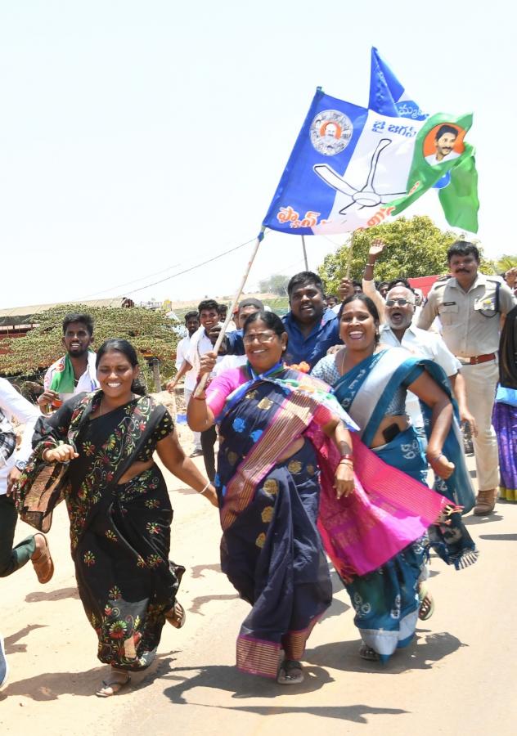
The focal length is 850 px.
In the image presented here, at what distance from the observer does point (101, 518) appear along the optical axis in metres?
4.28

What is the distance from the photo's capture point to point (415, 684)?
13.3ft

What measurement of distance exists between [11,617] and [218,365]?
297 cm

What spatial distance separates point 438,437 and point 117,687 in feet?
6.79

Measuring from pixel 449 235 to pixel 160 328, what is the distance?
1826 centimetres

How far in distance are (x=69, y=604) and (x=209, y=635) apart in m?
1.19

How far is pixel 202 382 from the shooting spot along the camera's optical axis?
441 centimetres

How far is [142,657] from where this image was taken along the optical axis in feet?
13.9

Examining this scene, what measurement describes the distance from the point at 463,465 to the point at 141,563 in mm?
1890

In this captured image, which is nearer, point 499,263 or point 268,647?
point 268,647

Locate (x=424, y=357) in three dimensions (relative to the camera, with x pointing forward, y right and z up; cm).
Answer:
(459, 89, 6)

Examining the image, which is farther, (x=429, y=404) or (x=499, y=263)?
(x=499, y=263)

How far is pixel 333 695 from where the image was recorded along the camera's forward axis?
3.96 meters

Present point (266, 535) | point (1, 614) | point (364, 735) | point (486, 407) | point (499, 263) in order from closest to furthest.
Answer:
1. point (364, 735)
2. point (266, 535)
3. point (1, 614)
4. point (486, 407)
5. point (499, 263)

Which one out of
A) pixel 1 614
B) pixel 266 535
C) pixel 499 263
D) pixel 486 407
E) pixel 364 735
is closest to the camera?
pixel 364 735

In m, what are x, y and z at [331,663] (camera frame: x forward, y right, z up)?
(4.42, 0.38, -1.54)

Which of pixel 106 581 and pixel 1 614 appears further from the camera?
pixel 1 614

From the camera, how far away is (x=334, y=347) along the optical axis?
17.4 ft

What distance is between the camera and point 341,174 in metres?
6.44

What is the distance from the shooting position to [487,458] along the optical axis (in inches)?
301

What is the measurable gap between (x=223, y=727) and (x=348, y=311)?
7.19 ft

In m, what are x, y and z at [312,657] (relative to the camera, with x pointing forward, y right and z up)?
(4.52, 0.28, -1.53)

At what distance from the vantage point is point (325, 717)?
12.2ft
